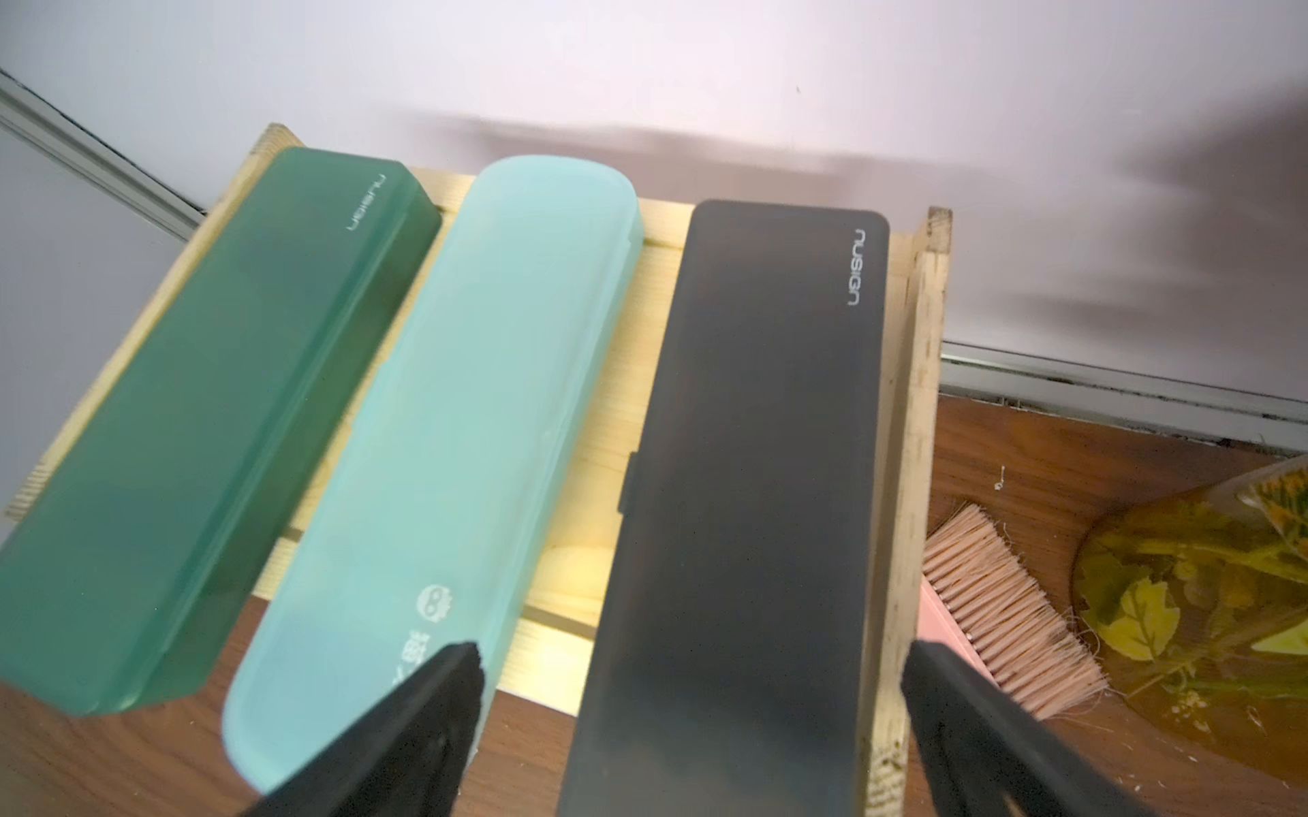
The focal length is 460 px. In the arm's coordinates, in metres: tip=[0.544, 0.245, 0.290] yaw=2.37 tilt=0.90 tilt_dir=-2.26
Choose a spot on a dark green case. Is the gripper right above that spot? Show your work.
Dark green case: pixel (133, 554)
Where the gripper would land: (679, 666)
Error right in the picture ≈ -0.176 m
Error up in the picture ≈ 0.026 m
Picture right, in the arm's axes = (cos(yaw), sin(yaw)) = (cos(2.37), sin(2.37)) = (-0.717, 0.697)
Picture up, in the arm's axes = (-sin(yaw), cos(yaw)) = (-0.697, -0.717)
Move = error right · picture right + error up · picture up = -0.176 · (-0.717, 0.697) + 0.026 · (-0.697, -0.717) = (0.108, -0.141) m
Goal = tip + move = (0.544, 0.245) + (0.108, -0.141) = (0.652, 0.104) m
Length of the move = √(0.108² + (-0.141)²) = 0.178 m
Lined up (within 0.02 m)? 0.178 ≥ 0.02, so no
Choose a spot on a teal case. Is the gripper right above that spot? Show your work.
Teal case: pixel (411, 571)
Where the gripper would land: (679, 666)
Error right in the picture ≈ -0.085 m
Error up in the picture ≈ 0.022 m
Picture right, in the arm's axes = (cos(yaw), sin(yaw)) = (cos(2.37), sin(2.37)) = (-0.717, 0.697)
Picture up, in the arm's axes = (-sin(yaw), cos(yaw)) = (-0.697, -0.717)
Move = error right · picture right + error up · picture up = -0.085 · (-0.717, 0.697) + 0.022 · (-0.697, -0.717) = (0.046, -0.075) m
Goal = tip + move = (0.544, 0.245) + (0.046, -0.075) = (0.590, 0.170) m
Length of the move = √(0.046² + (-0.075)²) = 0.088 m
Lined up (within 0.02 m)? 0.088 ≥ 0.02, so no
